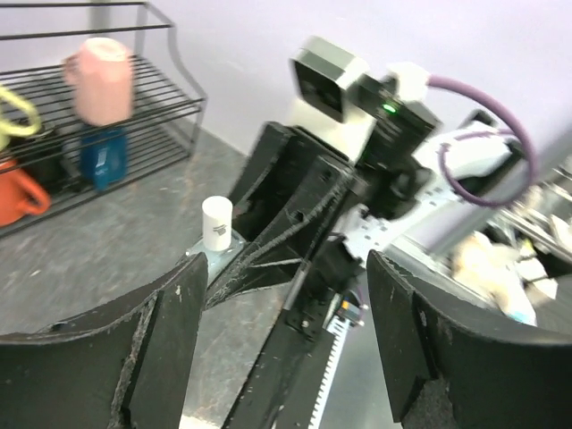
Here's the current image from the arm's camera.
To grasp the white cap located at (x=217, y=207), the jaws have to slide left.
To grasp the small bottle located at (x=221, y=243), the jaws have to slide left.
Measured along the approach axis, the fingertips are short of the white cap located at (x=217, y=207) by 4 cm.
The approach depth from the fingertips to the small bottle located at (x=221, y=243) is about 3 cm.
